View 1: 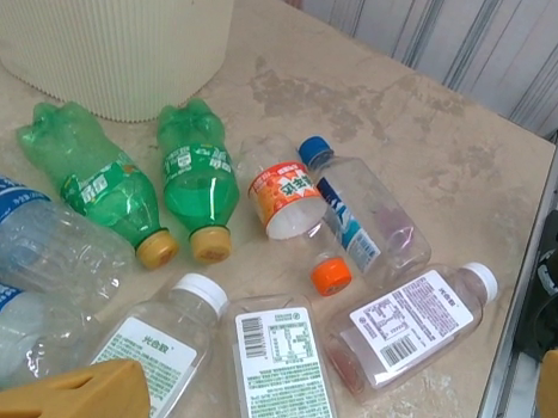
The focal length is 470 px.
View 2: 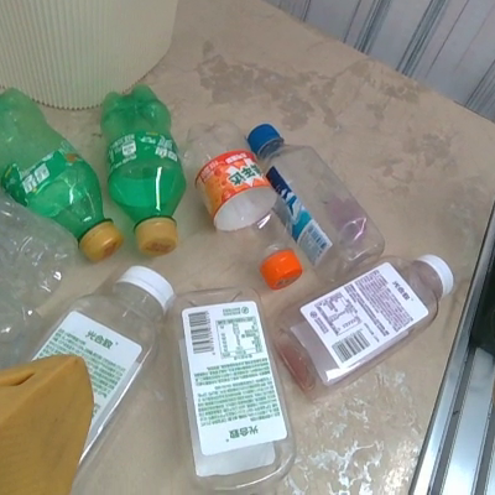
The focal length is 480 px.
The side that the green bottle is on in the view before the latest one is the left.
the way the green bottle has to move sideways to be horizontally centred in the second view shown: right.
